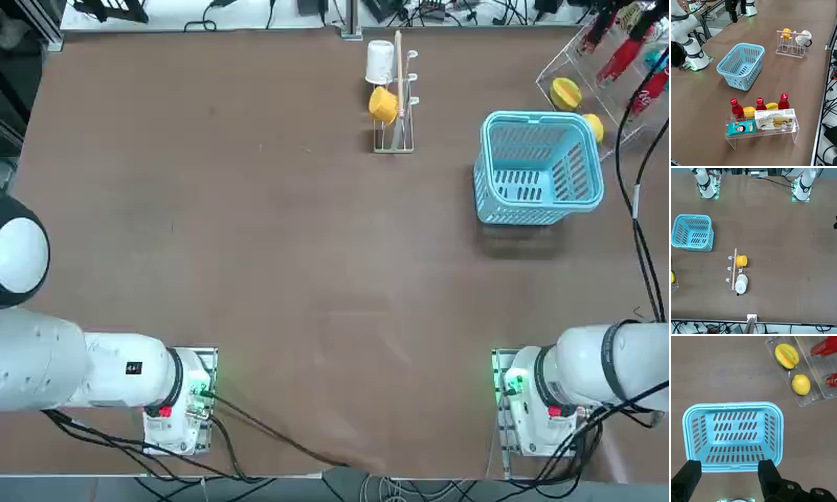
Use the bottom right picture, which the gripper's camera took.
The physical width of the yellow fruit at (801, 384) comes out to 7.1 centimetres.
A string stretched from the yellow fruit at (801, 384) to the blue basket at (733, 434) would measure 35.1 centimetres.
